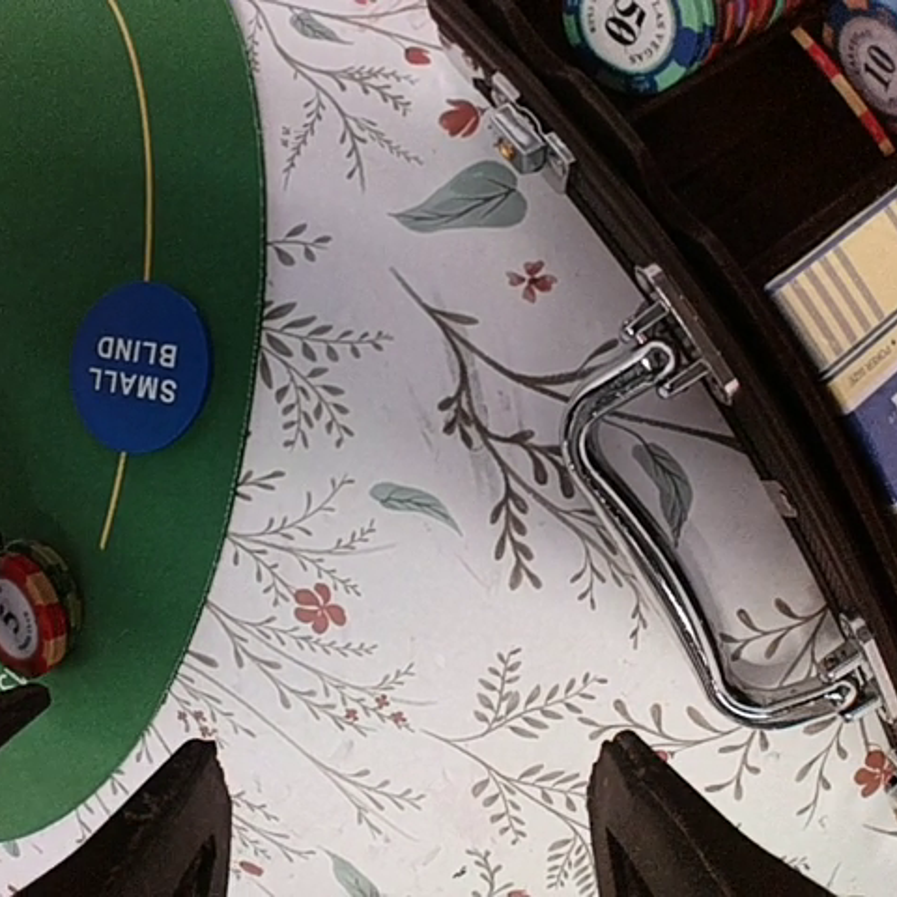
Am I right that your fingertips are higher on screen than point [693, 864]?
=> Yes.
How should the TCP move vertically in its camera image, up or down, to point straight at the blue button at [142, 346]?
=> Nudge it up.
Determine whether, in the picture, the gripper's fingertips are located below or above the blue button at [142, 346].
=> The gripper's fingertips appear below the blue button at [142, 346] in the picture.
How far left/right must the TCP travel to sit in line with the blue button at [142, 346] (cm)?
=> Estimate: 7.3 cm left.
